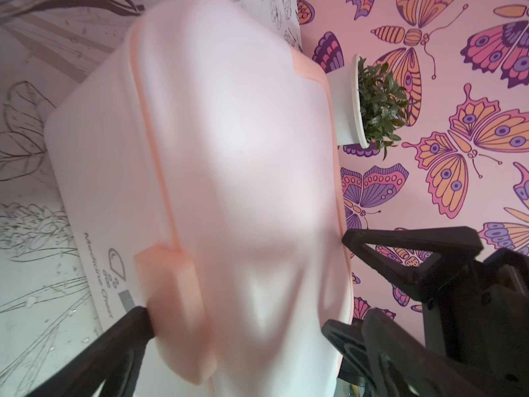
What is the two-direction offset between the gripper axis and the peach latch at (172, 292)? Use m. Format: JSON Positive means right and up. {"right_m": -0.032, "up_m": 0.021}
